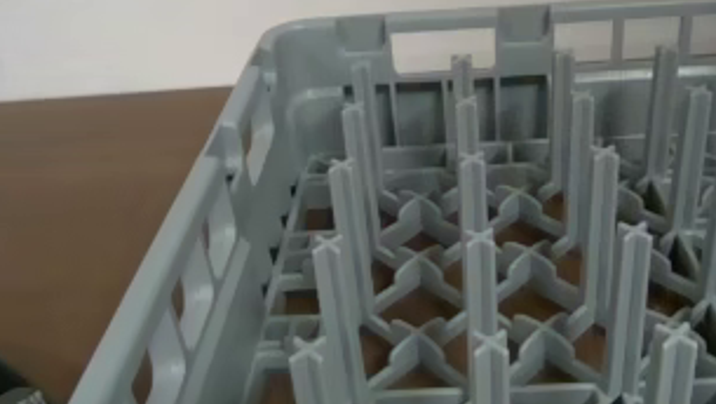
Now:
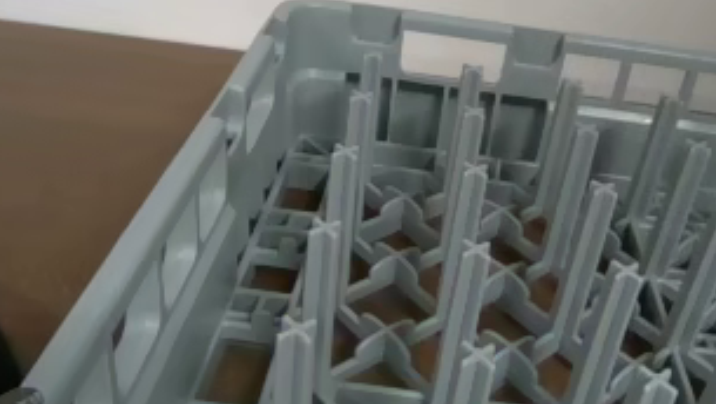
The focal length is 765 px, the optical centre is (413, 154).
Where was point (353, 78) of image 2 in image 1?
[348, 91]
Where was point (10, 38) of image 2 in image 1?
[25, 117]
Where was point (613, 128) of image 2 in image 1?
[619, 88]
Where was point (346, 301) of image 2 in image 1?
[375, 311]
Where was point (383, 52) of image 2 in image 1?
[372, 60]
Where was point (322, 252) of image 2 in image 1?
[330, 268]
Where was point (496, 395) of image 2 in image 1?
[537, 378]
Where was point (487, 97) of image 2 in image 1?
[484, 83]
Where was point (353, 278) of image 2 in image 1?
[378, 287]
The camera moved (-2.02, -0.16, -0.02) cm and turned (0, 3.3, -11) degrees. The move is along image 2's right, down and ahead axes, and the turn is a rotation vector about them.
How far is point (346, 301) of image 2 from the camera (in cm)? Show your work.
Same point in image 1: (375, 311)
Lens distortion: small
Without the rotation = (375, 311) rotated by (0, -3.3, 11) degrees = (301, 297)
Parallax in x = 301 - 346 = -45 px
Pixels from centre = 301 - 413 = -112 px
Depth = (focal length * move right - pixels from centre * move ahead) / parallax = (765 * (-2.02) - (-112) * (-0.02)) / (-45) = (-1545.3 - 2.24) / (-45) = -1547.54 / (-45) = 34.4 cm
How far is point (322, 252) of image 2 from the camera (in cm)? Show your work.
Same point in image 1: (330, 268)
Lens distortion: small
Without the rotation = (330, 268) rotated by (0, -3.3, 11) degrees = (265, 247)
Parallax in x = 265 - 322 = -57 px
Pixels from centre = 265 - 413 = -148 px
Depth = (focal length * move right - pixels from centre * move ahead) / parallax = (765 * (-2.02) - (-148) * (-0.02)) / (-57) = (-1545.3 - 2.96) / (-57) = -1548.26 / (-57) = 27.2 cm
